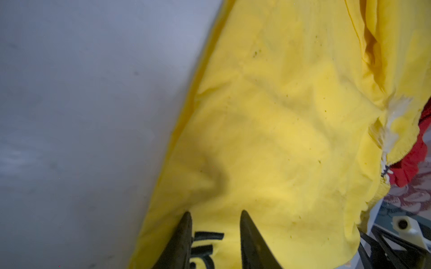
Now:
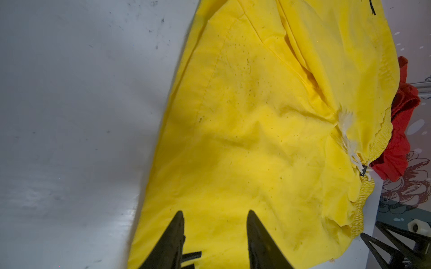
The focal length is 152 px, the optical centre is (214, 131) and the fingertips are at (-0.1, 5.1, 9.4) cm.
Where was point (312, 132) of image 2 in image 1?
[358, 118]
